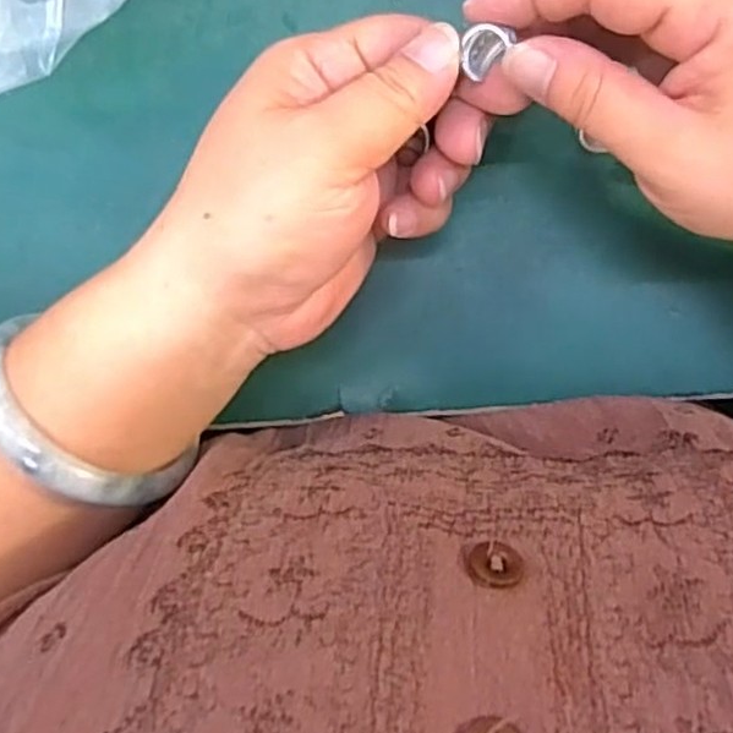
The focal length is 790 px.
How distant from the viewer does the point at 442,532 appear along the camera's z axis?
0.195 m

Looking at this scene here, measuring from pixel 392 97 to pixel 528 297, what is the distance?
10.6 cm

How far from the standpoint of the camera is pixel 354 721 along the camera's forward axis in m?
0.167

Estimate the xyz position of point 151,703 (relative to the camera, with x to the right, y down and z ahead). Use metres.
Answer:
(-0.038, 0.061, 0.173)

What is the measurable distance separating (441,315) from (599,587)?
0.421 ft

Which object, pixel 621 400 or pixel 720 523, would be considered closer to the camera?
pixel 720 523

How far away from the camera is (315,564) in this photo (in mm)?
192

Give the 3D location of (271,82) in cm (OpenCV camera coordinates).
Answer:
(-2.6, -7.7, 21.2)

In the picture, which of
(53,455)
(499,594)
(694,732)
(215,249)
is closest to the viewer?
(694,732)

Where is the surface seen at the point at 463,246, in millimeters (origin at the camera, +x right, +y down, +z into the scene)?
(36, -44, 286)

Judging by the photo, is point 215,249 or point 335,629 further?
point 215,249

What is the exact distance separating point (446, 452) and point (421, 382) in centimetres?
5.2

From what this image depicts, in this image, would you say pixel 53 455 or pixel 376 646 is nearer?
pixel 376 646

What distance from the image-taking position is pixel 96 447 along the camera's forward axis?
233 millimetres

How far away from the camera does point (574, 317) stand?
286 millimetres

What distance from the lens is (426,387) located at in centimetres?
29.2

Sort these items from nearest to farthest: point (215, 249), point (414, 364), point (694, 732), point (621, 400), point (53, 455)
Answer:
1. point (694, 732)
2. point (215, 249)
3. point (53, 455)
4. point (621, 400)
5. point (414, 364)

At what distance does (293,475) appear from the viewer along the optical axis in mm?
228

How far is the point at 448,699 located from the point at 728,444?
0.109 meters

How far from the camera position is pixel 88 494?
0.234 meters

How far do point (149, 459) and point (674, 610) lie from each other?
15.0 centimetres

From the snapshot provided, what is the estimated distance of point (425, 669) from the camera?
175 millimetres

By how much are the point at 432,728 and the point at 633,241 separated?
0.591 feet
